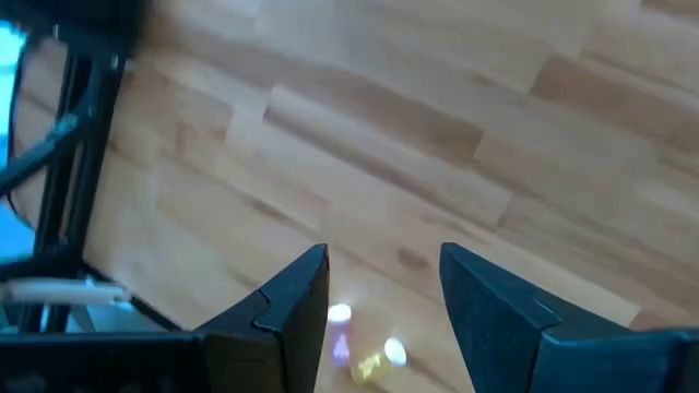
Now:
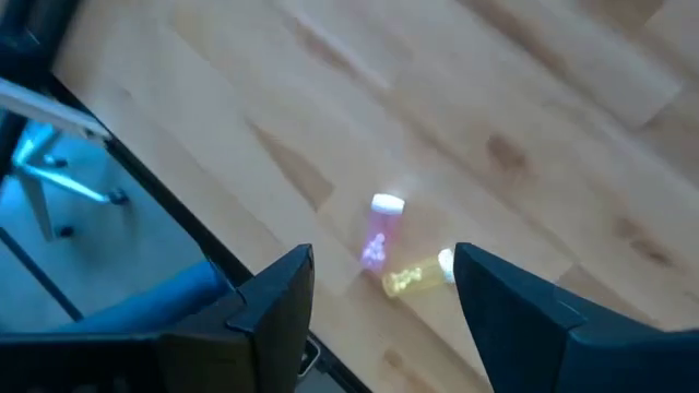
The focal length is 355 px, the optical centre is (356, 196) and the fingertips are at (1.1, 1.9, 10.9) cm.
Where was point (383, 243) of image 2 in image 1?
[346, 341]
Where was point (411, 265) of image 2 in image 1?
[370, 353]
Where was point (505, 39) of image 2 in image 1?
[386, 181]
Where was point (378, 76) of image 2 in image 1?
[310, 222]
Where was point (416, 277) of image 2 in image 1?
[376, 362]
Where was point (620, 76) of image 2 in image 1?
[470, 194]
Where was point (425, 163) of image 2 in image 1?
[357, 277]
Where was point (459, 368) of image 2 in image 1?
out of view
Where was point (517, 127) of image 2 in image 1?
[414, 239]
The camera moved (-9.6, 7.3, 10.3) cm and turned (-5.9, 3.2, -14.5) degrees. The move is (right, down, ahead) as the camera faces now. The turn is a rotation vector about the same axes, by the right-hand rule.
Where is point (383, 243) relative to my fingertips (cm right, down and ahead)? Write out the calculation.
Match in image 1: (346, 341)
Lens distortion: small
With the camera's turn undone = (346, 341) rotated by (5.9, -3.2, 14.5) degrees = (297, 292)
Parallax in x = 297 - 383 = -86 px
Pixels from centre = 297 - 356 = -59 px
Depth = (focal length * move right - pixels from centre * move ahead) / parallax = (355 * (-9.6) - (-59) * 10.3) / (-86) = (-3408 - (-607.7)) / (-86) = -2800.3 / (-86) = 32.6 cm
Right of the camera = (x - centre x) * depth / focal length = (383 - 356) * 32.6 / 355 = 2.5 cm
Down from the camera = (y - centre y) * depth / focal length = (243 - 196) * 32.6 / 355 = 4.3 cm
From the fingertips = (right, down, depth) - fingertips = (2.5, 4.3, 32.6) - (1.1, 1.9, 10.9) = (1.4, 2.4, 21.7) cm
Between the fingers? no
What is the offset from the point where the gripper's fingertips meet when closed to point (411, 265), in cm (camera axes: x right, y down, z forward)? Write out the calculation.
Match in image 1: (370, 353)
Lens distortion: small
With the camera's turn undone = (370, 353) rotated by (5.9, -3.2, 14.5) degrees = (316, 308)
Parallax in x = 316 - 411 = -95 px
Pixels from centre = 316 - 356 = -40 px
Depth = (focal length * move right - pixels from centre * move ahead) / parallax = (355 * (-9.6) - (-40) * 10.3) / (-95) = (-3408 - (-412)) / (-95) = -2996 / (-95) = 31.5 cm
Right of the camera = (x - centre x) * depth / focal length = (411 - 356) * 31.5 / 355 = 4.9 cm
Down from the camera = (y - centre y) * depth / focal length = (265 - 196) * 31.5 / 355 = 6.1 cm
From the fingertips = (right, down, depth) - fingertips = (4.9, 6.1, 31.5) - (1.1, 1.9, 10.9) = (3.8, 4.2, 20.6) cm
Between the fingers? no
